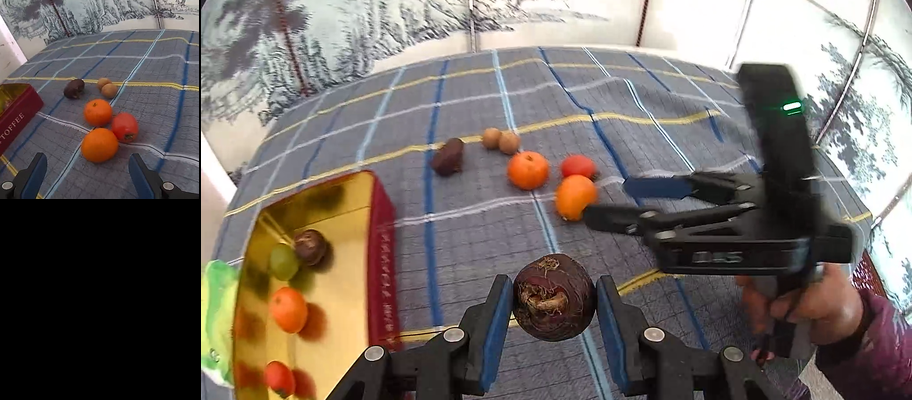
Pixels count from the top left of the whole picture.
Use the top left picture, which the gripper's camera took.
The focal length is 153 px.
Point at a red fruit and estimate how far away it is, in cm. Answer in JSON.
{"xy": [125, 127], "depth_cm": 16.1}
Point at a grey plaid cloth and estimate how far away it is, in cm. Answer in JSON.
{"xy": [197, 145], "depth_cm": 13.2}
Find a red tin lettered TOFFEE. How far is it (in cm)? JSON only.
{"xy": [7, 130], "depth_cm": 24.4}
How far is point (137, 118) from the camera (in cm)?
19.6
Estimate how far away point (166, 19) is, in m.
0.475
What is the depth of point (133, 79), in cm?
26.1
